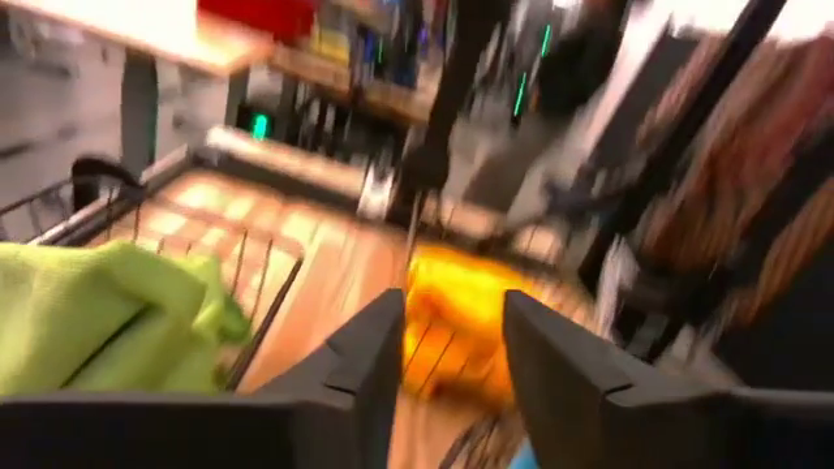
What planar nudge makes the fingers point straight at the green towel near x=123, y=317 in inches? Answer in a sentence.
That's 6.9 inches left and 2.5 inches down.

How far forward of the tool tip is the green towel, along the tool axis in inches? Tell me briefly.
About 4.1 inches along the axis.

